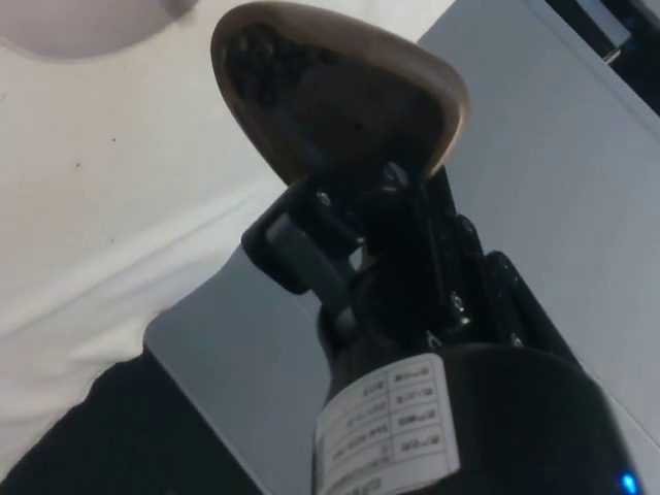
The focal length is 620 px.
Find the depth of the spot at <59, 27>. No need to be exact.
about 24 centimeters
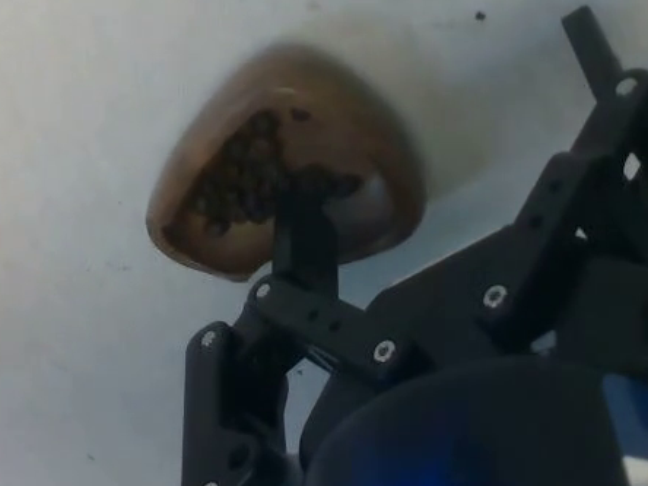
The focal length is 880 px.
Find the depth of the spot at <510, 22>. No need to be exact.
about 26 centimeters
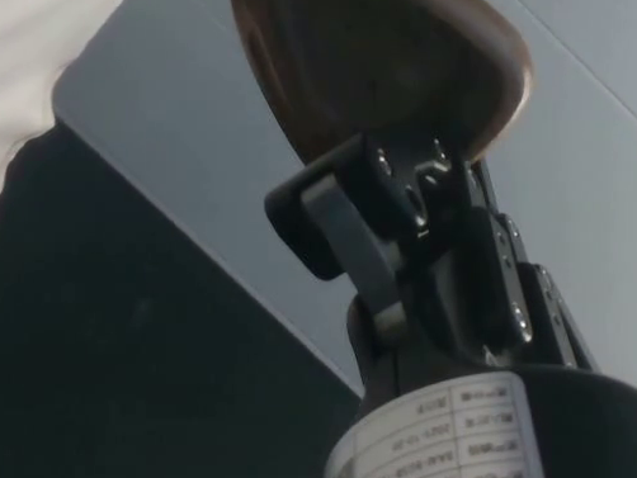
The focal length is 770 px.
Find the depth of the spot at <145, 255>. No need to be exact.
about 151 centimeters
